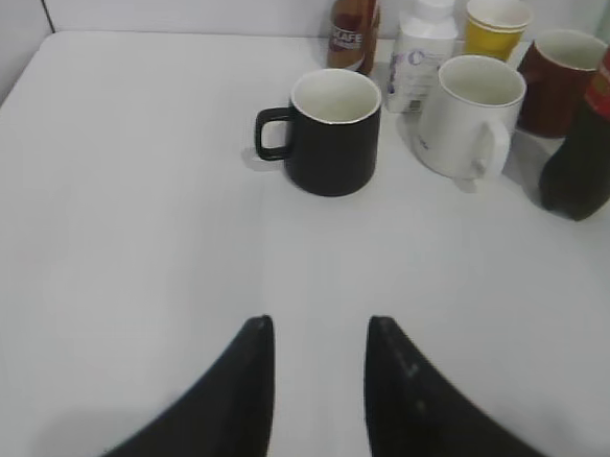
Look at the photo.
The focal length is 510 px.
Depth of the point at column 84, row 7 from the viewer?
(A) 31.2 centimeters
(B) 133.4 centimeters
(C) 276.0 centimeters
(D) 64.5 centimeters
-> (D)
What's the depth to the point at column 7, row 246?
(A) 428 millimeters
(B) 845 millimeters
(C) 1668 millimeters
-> (A)
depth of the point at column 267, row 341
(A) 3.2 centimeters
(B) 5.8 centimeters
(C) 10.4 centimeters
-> (C)
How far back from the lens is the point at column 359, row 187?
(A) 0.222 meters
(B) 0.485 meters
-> (B)
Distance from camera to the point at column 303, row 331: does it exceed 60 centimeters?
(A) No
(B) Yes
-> (A)
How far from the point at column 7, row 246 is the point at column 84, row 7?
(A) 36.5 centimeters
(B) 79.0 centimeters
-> (A)
